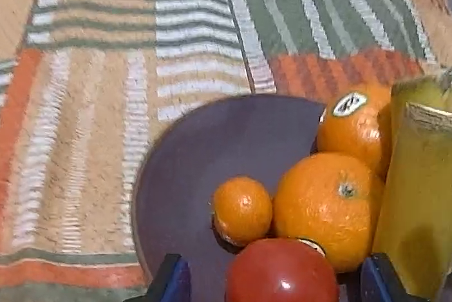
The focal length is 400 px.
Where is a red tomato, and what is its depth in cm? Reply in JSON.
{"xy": [282, 288], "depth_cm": 14.8}
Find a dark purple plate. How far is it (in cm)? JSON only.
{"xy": [257, 137], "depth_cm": 25.1}
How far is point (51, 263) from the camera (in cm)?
16.9
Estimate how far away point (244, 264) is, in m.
0.156
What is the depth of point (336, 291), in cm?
16.1
